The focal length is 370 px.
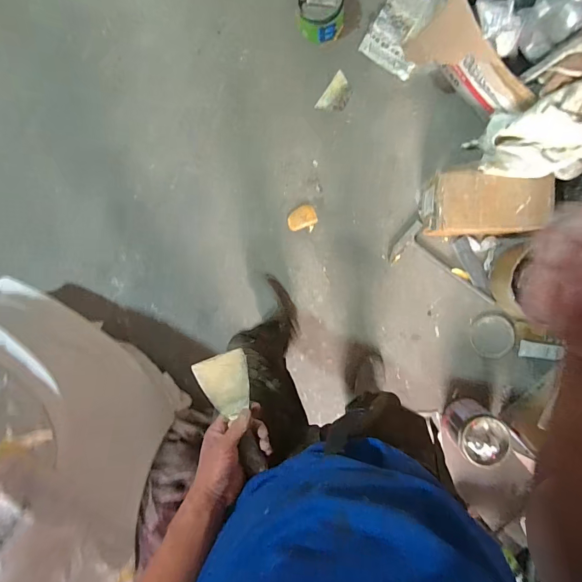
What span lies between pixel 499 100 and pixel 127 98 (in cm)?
119.8

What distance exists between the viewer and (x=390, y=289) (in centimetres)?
124.3

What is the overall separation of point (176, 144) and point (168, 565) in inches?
48.01

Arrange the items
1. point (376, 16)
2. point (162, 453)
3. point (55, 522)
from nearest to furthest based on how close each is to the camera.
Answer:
point (55, 522)
point (162, 453)
point (376, 16)

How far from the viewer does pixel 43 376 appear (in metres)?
0.777

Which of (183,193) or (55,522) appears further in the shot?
(183,193)

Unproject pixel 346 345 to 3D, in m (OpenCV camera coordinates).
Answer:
(0.193, 0.187, 1.267)

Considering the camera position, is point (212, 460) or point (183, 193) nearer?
point (212, 460)

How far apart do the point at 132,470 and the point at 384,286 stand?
901 mm

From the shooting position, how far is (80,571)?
2.093 ft

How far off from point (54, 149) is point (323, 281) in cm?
109.6

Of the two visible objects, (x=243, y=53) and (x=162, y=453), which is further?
(x=243, y=53)

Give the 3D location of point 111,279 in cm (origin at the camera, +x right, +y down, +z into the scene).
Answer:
(-65.0, -4.3, 133.3)

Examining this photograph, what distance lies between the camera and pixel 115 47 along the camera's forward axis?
130.1 cm

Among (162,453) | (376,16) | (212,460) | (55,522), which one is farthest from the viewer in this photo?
(376,16)

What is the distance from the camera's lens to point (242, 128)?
123.7 cm

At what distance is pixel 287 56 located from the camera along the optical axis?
1200mm

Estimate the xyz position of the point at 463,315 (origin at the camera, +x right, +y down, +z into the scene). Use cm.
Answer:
(56.7, 7.9, 120.5)

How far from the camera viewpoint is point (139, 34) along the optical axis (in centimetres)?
129.0

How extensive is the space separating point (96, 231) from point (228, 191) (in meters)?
0.533

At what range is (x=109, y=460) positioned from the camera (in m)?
0.813

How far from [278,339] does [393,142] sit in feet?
2.427

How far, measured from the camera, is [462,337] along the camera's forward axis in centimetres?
121.0
